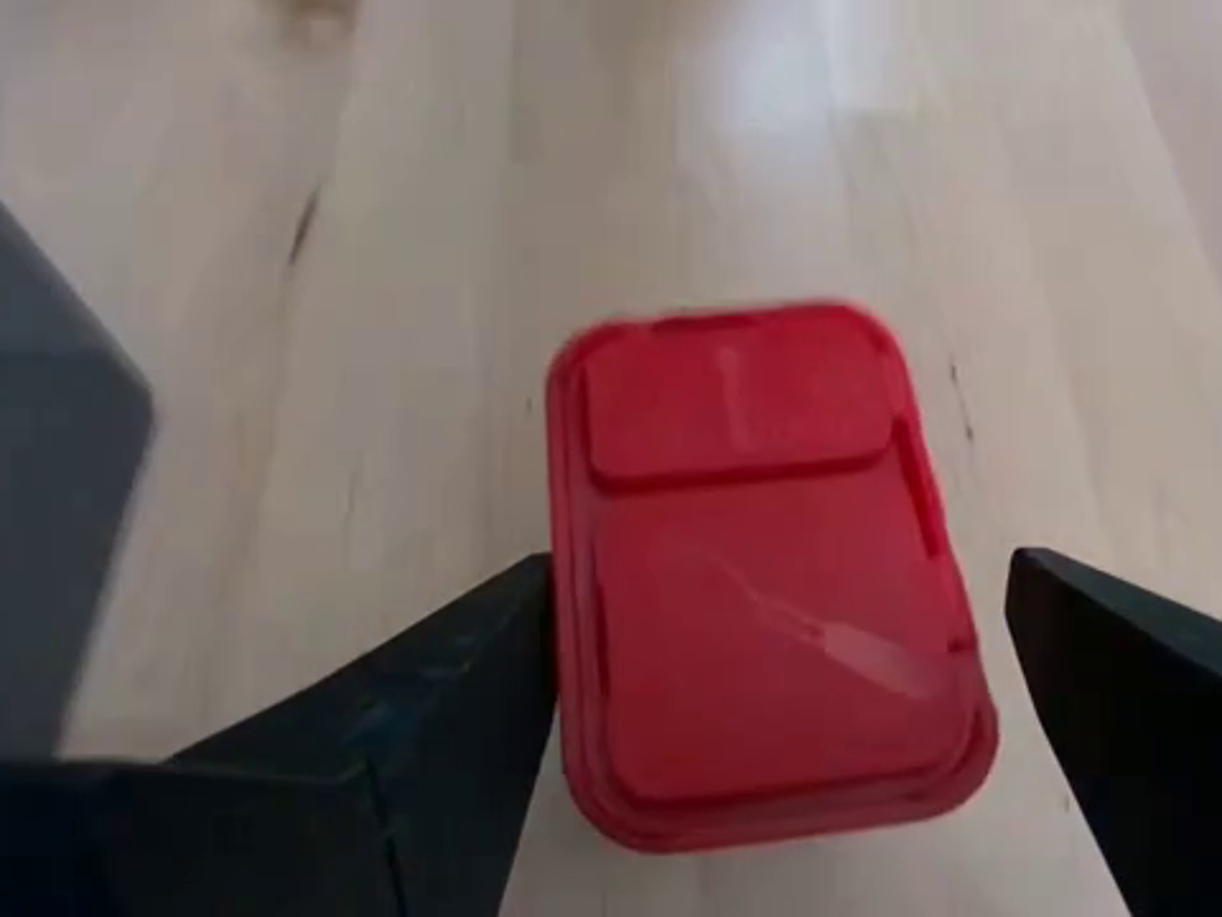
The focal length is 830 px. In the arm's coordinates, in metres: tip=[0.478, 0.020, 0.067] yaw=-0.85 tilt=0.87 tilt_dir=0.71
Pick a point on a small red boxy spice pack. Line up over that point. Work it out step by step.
Small red boxy spice pack: pixel (780, 714)
Going straight down, the gripper lands at: (779, 594)
Error right in the image ~ -0.002 m
Error up in the image ~ -0.018 m
Image right, in the arm's axes = (cos(yaw), sin(yaw)) = (cos(-0.85), sin(-0.85)) = (0.660, -0.751)
Image up, in the arm's axes = (-sin(yaw), cos(yaw)) = (0.751, 0.660)
Move = error right * image right + error up * image up = -0.002 * (0.660, -0.751) + (-0.018) * (0.751, 0.660) = (-0.015, -0.010) m
Goal = tip + move = (0.478, 0.020) + (-0.015, -0.010) = (0.463, 0.010) m
Length of the move = sqrt((-0.015)**2 + (-0.010)**2) = 0.018 m
Lined up to begin with (within 0.02 m)? 0.018 < 0.02, so yes
